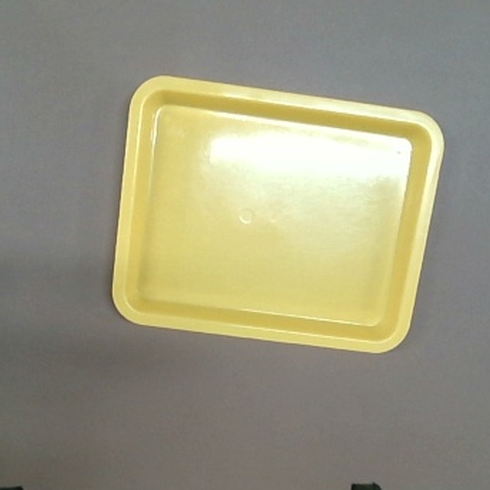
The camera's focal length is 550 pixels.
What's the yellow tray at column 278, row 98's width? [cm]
around 33.3 cm
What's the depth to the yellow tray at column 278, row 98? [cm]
around 57.6 cm
